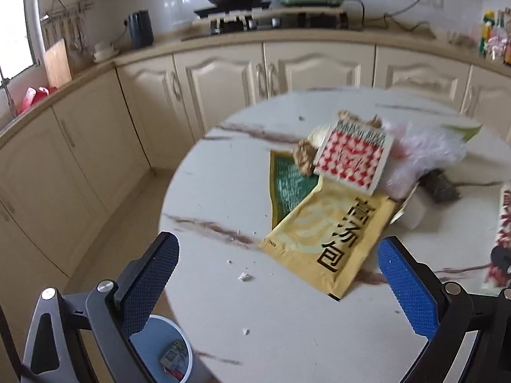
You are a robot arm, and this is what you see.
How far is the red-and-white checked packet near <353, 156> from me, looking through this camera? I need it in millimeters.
From the viewpoint of this photo, the red-and-white checked packet near <353, 156> is 241 millimeters away.
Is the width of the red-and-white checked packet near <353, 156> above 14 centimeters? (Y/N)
N.
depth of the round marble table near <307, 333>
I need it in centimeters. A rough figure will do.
The round marble table near <307, 333> sits 14 centimeters from the camera.
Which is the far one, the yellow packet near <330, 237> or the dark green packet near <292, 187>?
Of the yellow packet near <330, 237> and the dark green packet near <292, 187>, the more remote from the camera is the dark green packet.
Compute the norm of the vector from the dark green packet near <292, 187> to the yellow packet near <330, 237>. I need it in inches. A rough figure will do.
Straight-line distance, the dark green packet near <292, 187> to the yellow packet near <330, 237>: 3 inches.
